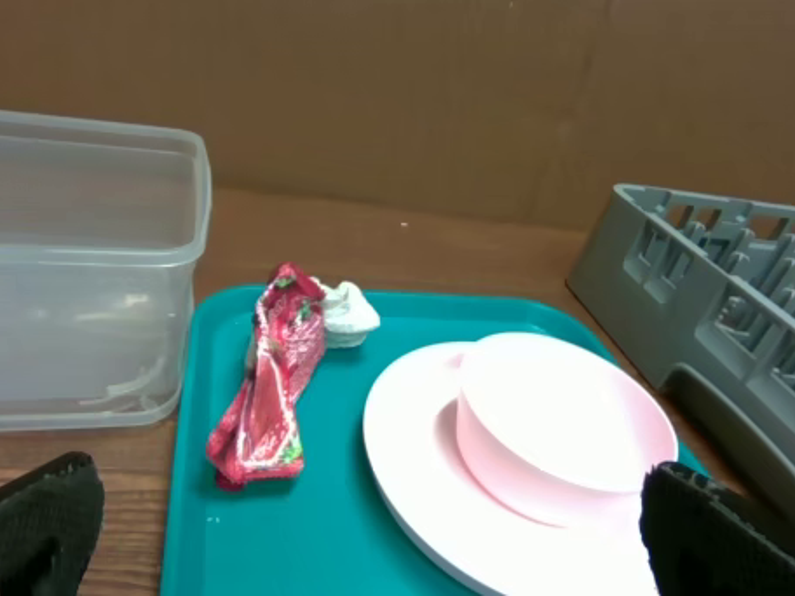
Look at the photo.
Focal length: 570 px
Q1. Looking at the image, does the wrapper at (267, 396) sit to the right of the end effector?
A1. No.

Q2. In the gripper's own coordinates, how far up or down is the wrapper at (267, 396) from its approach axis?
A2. 11.4 centimetres down.

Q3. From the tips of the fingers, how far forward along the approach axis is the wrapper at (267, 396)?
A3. 17.4 centimetres.

